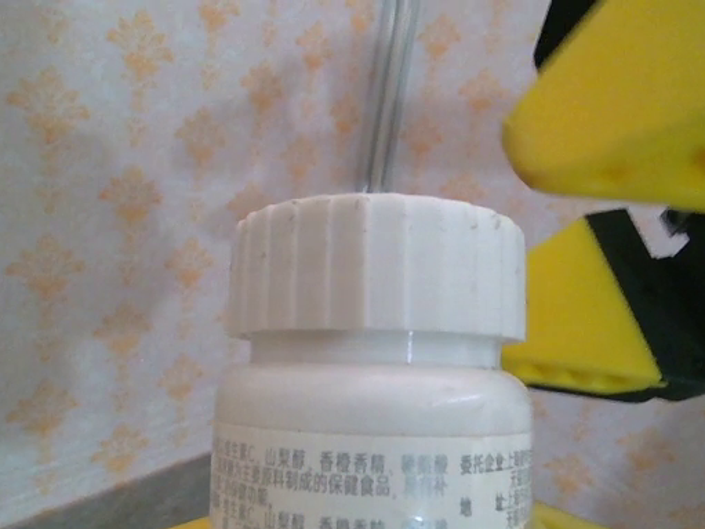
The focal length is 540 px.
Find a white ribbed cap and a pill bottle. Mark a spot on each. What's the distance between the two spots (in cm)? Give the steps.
White ribbed cap: at (349, 261), depth ≈ 6.0 cm
Pill bottle: at (371, 497), depth ≈ 5.6 cm
Difference in the image plane ≈ 2.5 cm
Depth difference = 6.0 − 5.6 = 0.4 cm
Straight-line distance = √(difference in the image plane² + depth difference²) = √(2.5² + 0.4²) = 2.5 cm
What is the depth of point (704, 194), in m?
0.083
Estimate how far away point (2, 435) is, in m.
0.442
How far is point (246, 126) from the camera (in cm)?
56.4
